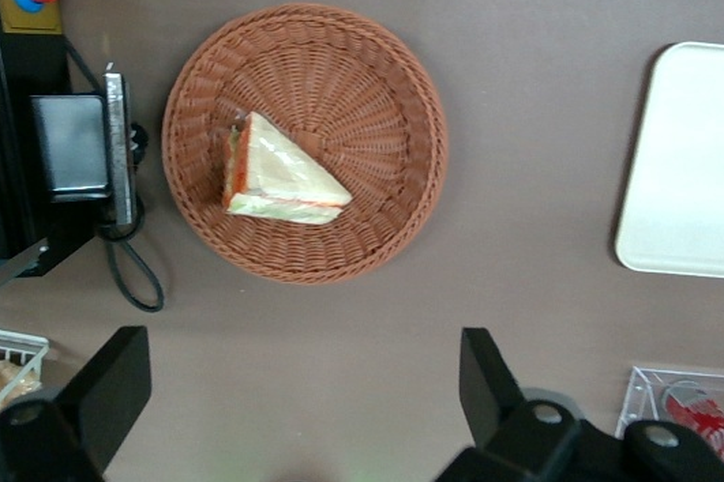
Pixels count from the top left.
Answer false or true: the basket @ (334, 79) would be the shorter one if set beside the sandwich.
false
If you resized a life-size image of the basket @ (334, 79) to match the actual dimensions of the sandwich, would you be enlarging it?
no
